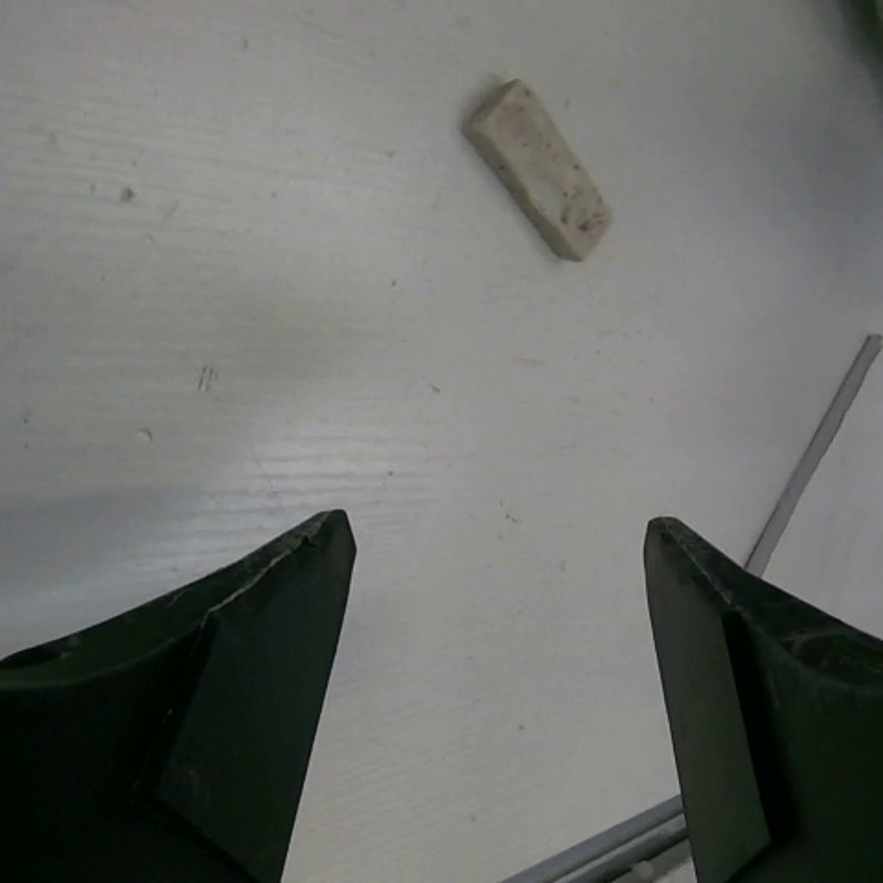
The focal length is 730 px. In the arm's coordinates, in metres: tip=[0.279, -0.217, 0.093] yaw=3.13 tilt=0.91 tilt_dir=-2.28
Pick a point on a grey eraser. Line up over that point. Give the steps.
Grey eraser: pixel (512, 133)
Where the gripper would land: (335, 459)
Offset right in the image ≈ 0.052 m
Offset up in the image ≈ 0.091 m
Image right, in the arm's axes = (cos(yaw), sin(yaw)) = (cos(3.13), sin(3.13)) = (-1.000, 0.012)
Image up, in the arm's axes = (-sin(yaw), cos(yaw)) = (-0.012, -1.000)
Move = offset right · image right + offset up · image up = 0.052 · (-1.000, 0.012) + 0.091 · (-0.012, -1.000) = (-0.053, -0.090) m
Goal = tip + move = (0.279, -0.217) + (-0.053, -0.090) = (0.226, -0.307) m
Distance to move = √((-0.053)² + (-0.090)²) = 0.104 m
Already lined up (within 0.02 m)? 0.104 ≥ 0.02, so no
